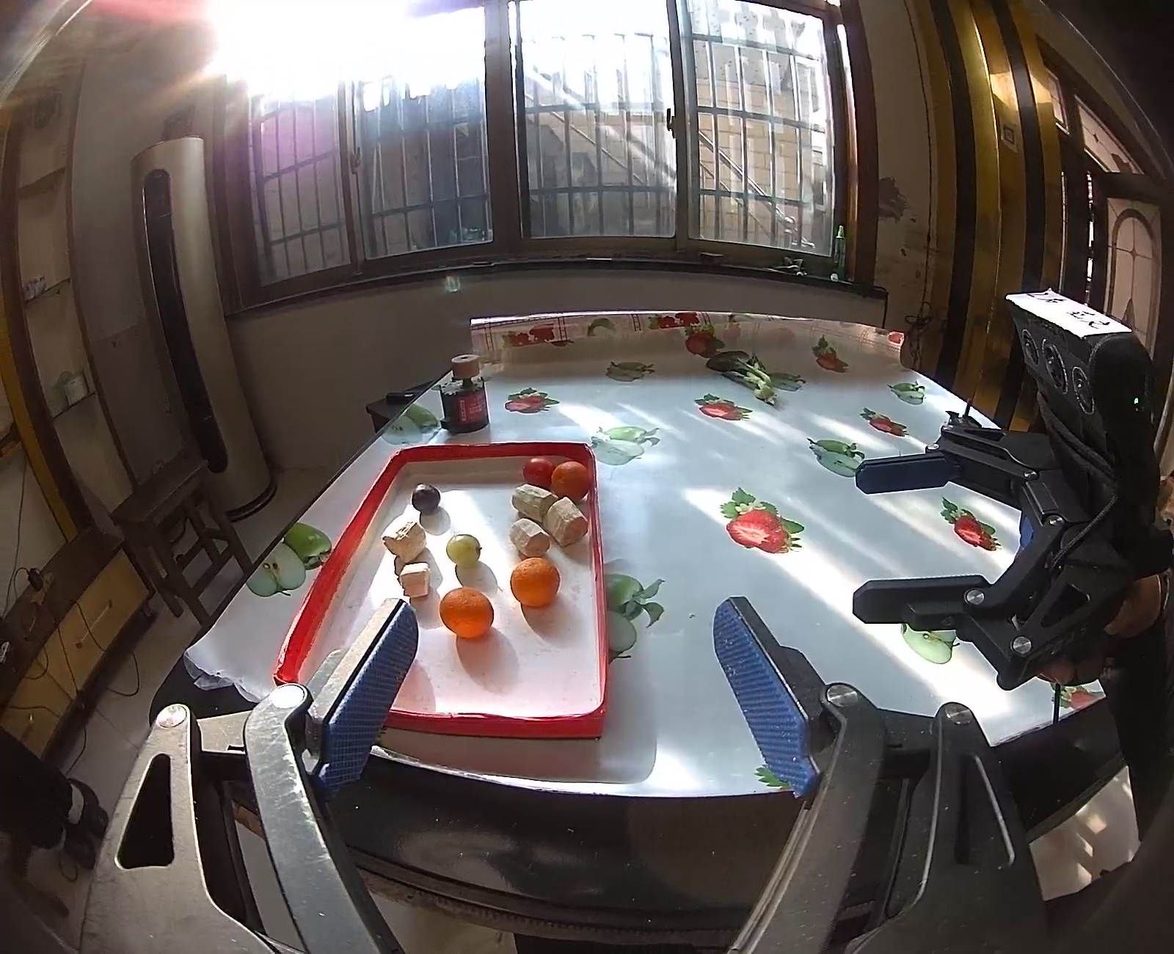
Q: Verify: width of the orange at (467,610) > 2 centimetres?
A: yep
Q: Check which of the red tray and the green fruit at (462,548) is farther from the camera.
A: the green fruit
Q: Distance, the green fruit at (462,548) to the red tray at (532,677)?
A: ~12.0 centimetres
